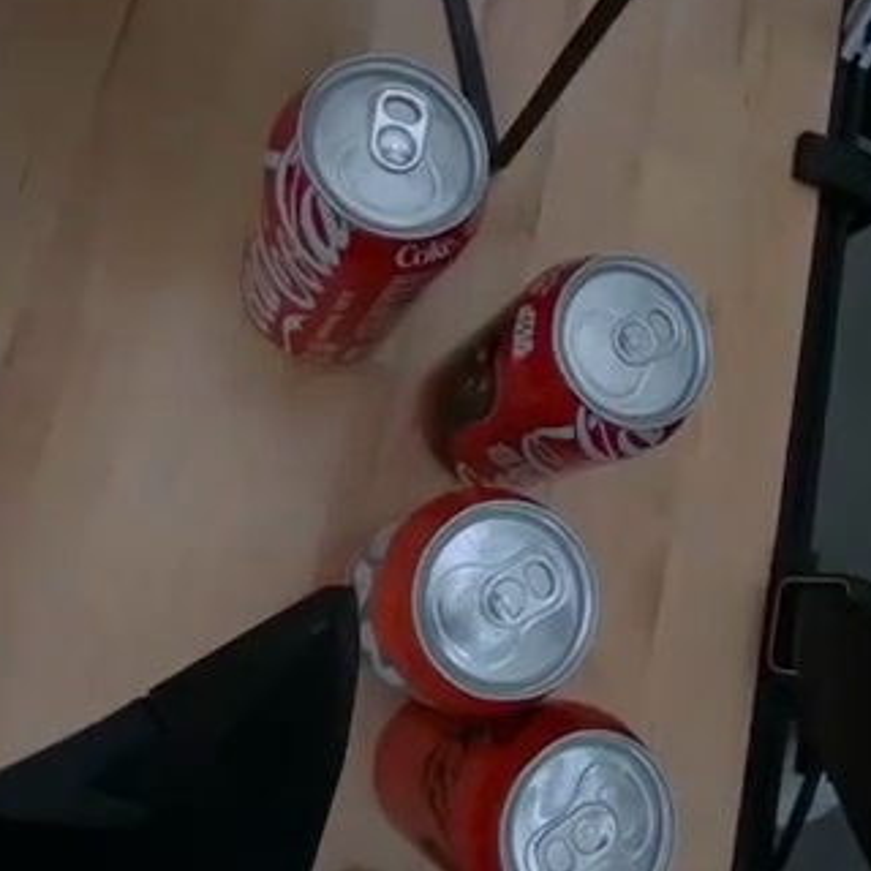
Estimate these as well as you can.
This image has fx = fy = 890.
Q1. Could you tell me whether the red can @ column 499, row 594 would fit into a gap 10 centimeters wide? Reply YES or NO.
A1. YES

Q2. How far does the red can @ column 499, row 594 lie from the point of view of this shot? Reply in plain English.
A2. Looks like 24.0 centimeters.

